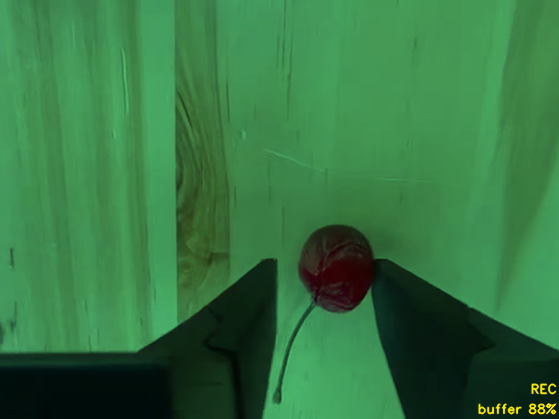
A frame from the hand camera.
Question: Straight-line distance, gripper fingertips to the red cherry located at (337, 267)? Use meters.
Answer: That's about 0.010 meters.

